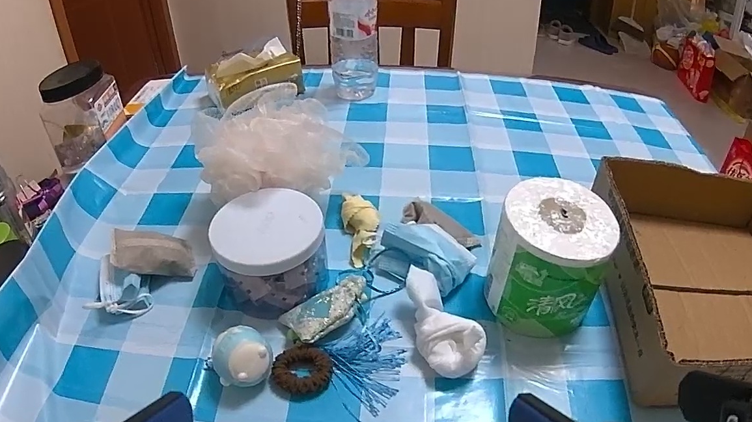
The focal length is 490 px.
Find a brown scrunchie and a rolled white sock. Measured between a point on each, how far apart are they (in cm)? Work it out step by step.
Brown scrunchie: pixel (302, 370), depth ≈ 37.8 cm
Rolled white sock: pixel (448, 337), depth ≈ 36.3 cm
Offset across the image ≈ 11.6 cm
Depth offset = 37.8 - 36.3 = 1.5 cm
Total distance = √(offset across the image² + depth offset²) = √(11.6² + 1.5²) = 11.7 cm
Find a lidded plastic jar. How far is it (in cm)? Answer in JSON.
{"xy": [267, 252], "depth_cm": 37.3}
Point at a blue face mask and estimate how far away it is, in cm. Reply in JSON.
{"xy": [426, 255], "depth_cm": 41.7}
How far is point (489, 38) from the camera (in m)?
2.003
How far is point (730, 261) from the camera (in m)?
0.419
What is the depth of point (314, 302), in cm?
39.9
